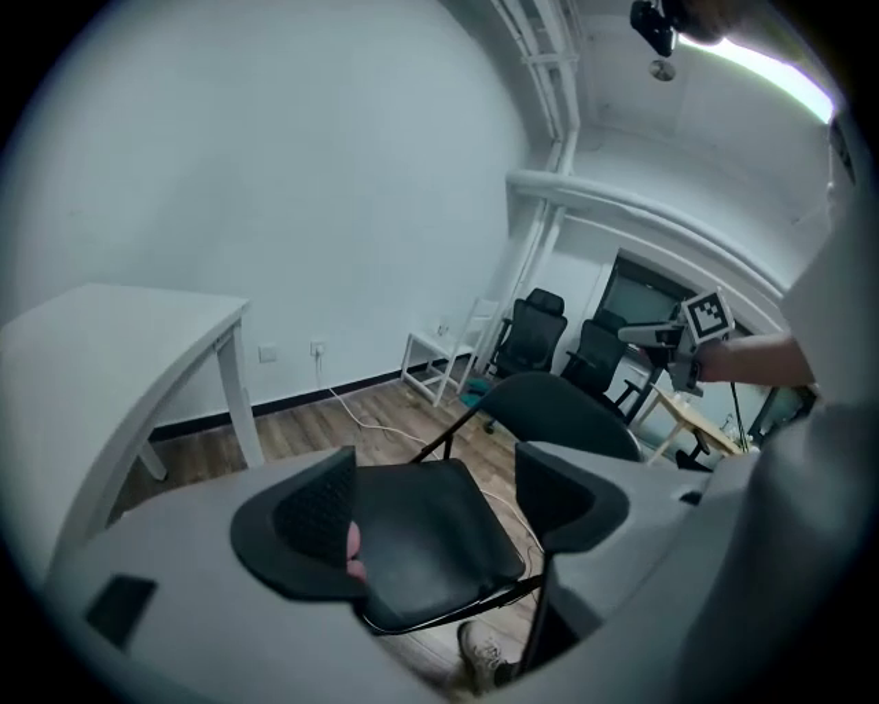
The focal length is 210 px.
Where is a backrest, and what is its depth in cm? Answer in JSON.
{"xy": [536, 330], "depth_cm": 178.1}
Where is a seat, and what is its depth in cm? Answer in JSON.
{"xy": [444, 517], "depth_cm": 42.6}
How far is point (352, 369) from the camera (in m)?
1.277
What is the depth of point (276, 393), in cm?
91.6
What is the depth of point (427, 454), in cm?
58.8
